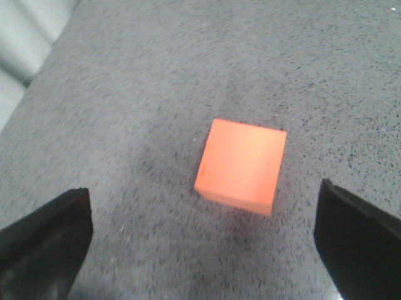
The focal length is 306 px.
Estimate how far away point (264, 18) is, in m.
0.361
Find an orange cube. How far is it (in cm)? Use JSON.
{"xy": [242, 165], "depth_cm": 24.0}
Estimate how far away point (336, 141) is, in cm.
29.2
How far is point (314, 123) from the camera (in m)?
0.303
